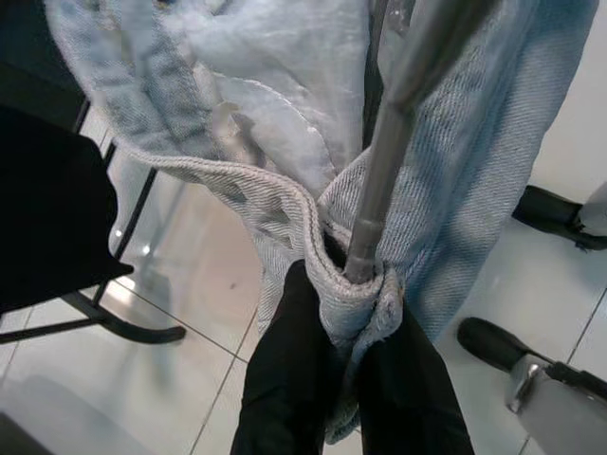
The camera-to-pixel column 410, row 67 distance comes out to 0.069 m.
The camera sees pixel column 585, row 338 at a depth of 0.619 m.
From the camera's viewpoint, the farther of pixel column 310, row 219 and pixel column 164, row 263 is pixel column 164, row 263.
